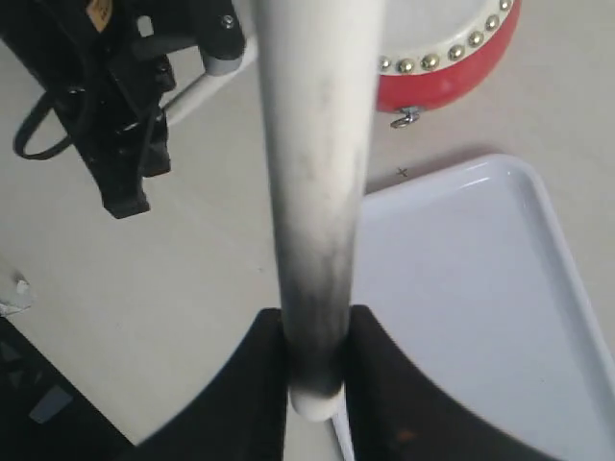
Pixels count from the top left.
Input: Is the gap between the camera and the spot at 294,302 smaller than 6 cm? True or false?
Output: false
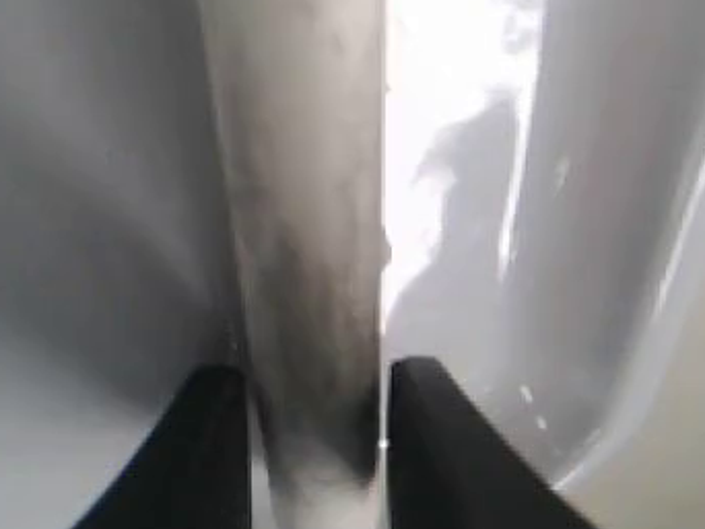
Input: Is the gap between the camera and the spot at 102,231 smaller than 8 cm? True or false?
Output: false
